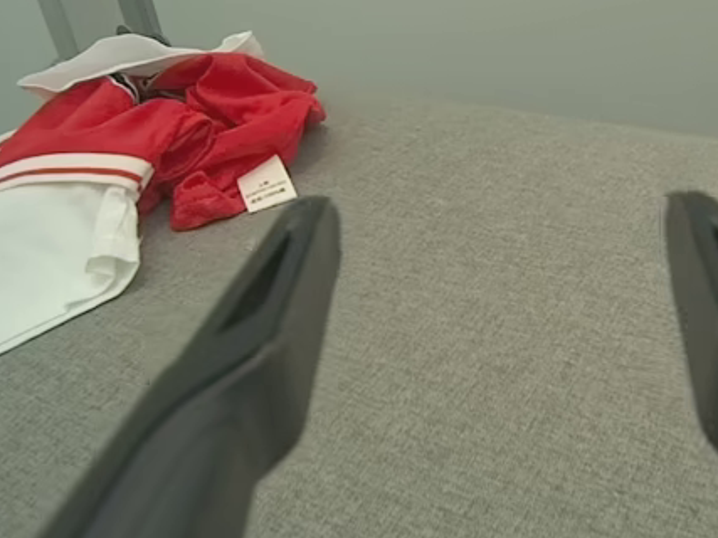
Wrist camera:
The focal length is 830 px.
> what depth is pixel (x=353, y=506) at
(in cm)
26 cm.
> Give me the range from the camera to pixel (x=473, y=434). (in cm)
27 cm.
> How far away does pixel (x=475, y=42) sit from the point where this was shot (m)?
0.77 m.
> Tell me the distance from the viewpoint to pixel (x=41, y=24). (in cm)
90 cm.
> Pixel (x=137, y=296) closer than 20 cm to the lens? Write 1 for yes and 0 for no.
0
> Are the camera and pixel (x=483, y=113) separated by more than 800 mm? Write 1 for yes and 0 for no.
0
